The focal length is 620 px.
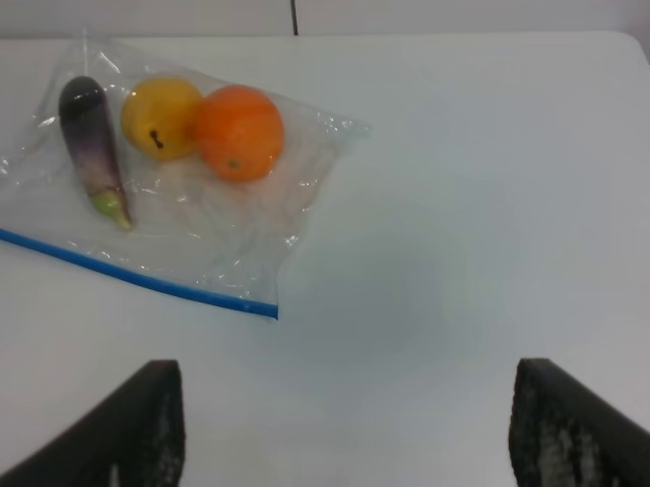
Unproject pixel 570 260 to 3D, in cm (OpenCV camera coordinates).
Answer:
(18.0, 1.2, 46.3)

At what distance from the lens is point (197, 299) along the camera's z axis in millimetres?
458

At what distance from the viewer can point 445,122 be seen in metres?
0.574

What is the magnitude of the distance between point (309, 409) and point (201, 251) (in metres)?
0.163

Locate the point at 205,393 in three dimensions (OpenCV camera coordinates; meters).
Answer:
(-0.080, 0.098, 0.407)

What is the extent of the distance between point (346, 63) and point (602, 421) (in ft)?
1.940

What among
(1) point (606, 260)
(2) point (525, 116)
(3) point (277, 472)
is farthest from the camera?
(2) point (525, 116)

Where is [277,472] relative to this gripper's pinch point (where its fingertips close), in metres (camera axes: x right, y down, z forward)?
(-0.032, 0.106, 0.250)

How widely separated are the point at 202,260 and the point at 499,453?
10.03 inches

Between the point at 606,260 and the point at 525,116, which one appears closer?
the point at 606,260

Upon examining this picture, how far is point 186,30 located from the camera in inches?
27.18

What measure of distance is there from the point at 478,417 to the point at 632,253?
0.185 m

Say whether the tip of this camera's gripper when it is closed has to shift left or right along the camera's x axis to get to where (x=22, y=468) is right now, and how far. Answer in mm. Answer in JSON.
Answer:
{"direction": "left", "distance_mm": 42}

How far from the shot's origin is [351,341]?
42.7cm

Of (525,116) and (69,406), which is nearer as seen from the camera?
(69,406)

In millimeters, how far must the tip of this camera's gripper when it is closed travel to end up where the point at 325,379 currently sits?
295

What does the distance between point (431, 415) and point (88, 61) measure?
0.522 metres

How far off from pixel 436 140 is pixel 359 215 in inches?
4.51

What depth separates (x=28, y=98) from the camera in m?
0.630

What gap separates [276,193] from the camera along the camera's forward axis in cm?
52.6

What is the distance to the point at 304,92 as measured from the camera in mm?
614

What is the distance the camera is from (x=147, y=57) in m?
0.668

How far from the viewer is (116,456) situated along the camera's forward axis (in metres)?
0.089

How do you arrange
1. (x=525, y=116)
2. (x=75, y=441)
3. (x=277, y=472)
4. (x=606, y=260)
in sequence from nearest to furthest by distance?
1. (x=75, y=441)
2. (x=277, y=472)
3. (x=606, y=260)
4. (x=525, y=116)

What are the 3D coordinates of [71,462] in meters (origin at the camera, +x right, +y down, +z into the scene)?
(-0.033, 0.029, 0.082)

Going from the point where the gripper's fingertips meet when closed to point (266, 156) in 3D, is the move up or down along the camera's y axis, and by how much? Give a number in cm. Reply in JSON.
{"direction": "up", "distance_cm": 10.2}
